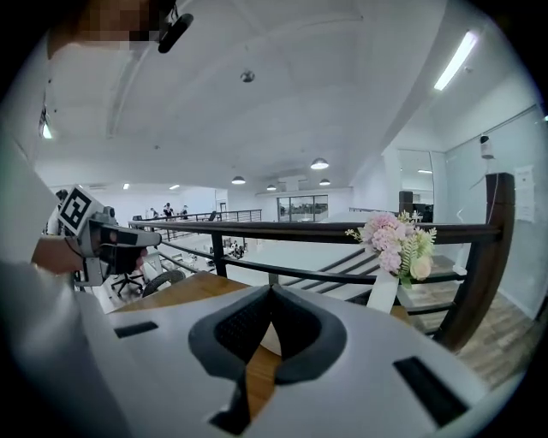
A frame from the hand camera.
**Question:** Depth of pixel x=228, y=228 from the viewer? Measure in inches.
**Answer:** ~27 inches

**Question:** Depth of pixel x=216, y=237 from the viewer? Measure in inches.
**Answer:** ~30 inches

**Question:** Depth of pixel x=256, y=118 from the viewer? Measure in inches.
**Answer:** ~108 inches

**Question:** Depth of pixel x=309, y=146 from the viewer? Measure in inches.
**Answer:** ~155 inches

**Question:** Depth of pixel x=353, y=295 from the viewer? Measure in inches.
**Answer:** ~61 inches

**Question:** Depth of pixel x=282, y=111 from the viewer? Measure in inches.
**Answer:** ~100 inches

